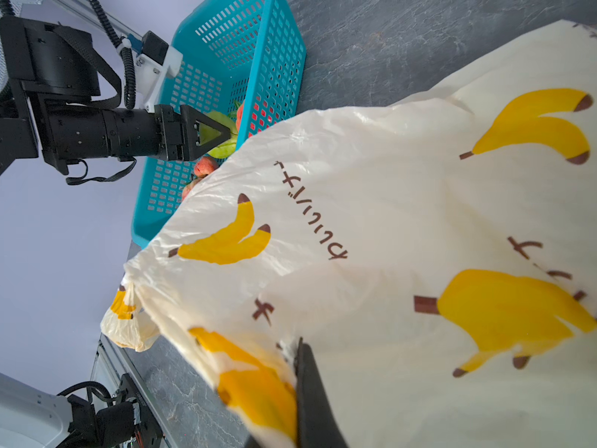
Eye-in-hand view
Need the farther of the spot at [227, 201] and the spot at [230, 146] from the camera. The spot at [230, 146].
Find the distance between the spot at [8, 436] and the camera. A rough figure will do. Roughly 34 centimetres.
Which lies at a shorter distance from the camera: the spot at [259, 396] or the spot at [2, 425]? The spot at [259, 396].
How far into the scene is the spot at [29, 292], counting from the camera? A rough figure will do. Roughly 59 centimetres.
